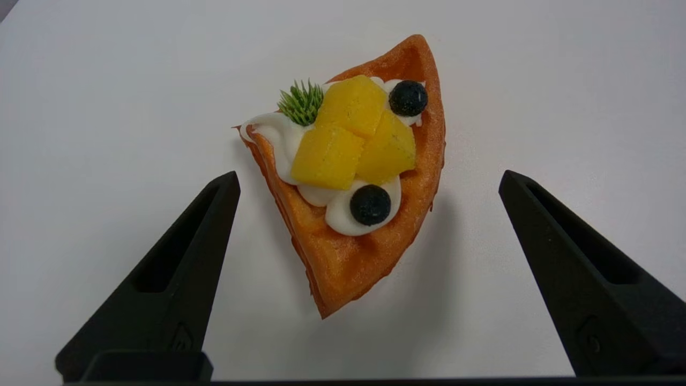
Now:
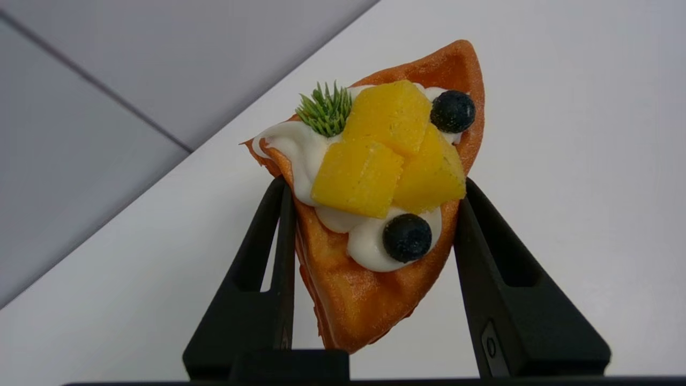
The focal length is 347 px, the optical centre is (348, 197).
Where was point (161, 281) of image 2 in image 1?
out of view
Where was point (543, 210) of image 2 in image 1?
hidden
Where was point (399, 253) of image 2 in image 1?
on the gripper
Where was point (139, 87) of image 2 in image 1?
out of view
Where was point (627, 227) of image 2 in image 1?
[495, 214]
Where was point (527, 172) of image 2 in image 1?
hidden
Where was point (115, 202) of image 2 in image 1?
out of view
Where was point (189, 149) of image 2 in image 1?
out of view
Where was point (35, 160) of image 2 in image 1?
out of view
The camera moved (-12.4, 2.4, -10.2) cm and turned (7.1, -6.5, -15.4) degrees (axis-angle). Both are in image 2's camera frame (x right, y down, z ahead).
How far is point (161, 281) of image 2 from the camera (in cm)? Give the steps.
In image 1: out of view, so can't triangulate
Estimated depth: about 27.6 cm
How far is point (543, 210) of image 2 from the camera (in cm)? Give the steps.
In image 1: hidden, so can't triangulate
Estimated depth: about 25.5 cm
